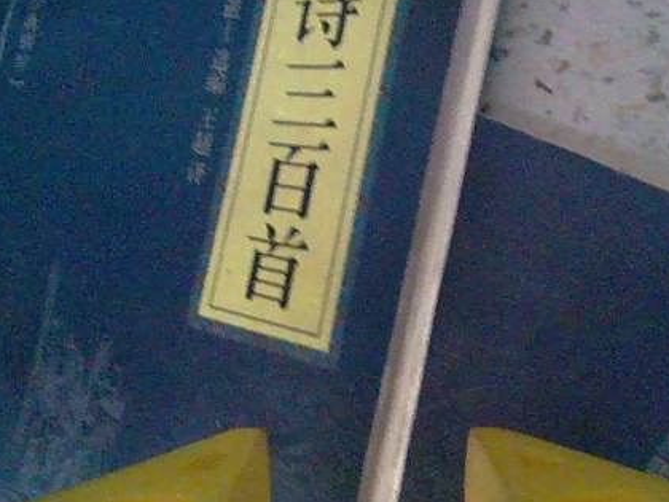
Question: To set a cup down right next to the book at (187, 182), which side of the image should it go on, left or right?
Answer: left

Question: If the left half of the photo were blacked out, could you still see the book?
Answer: no

